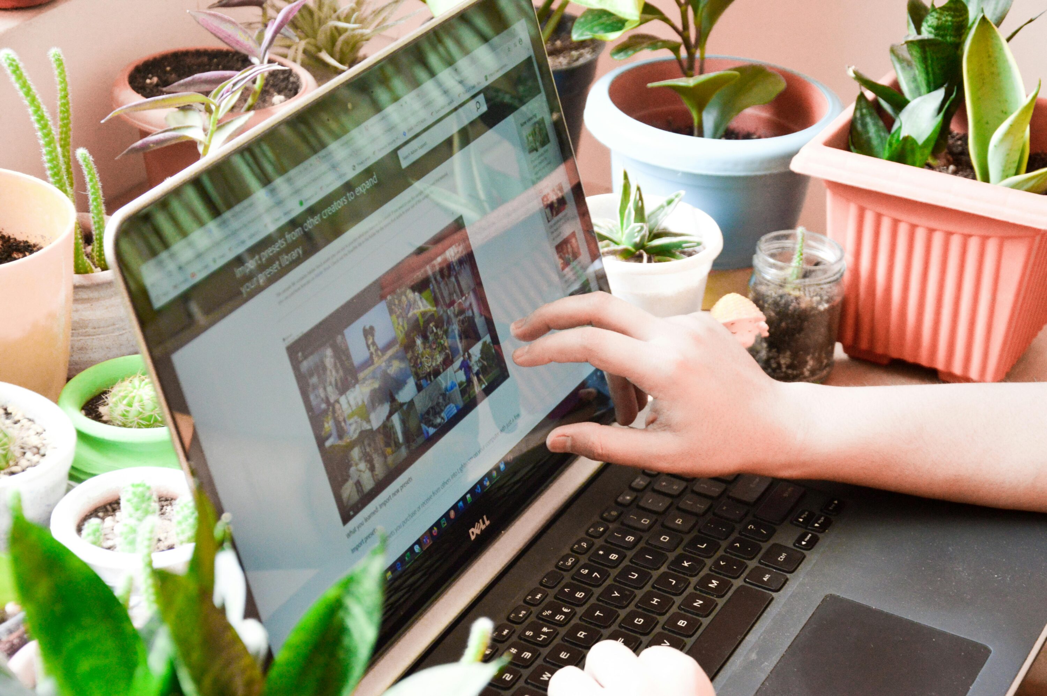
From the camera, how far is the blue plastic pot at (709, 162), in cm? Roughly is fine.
108 centimeters
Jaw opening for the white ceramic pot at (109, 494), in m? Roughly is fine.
0.08 meters
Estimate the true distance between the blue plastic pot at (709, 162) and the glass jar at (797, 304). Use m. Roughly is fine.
0.13 meters
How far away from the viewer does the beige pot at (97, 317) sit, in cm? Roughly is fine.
94 centimeters
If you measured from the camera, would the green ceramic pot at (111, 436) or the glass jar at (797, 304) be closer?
the green ceramic pot
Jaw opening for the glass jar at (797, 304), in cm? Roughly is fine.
6 centimeters
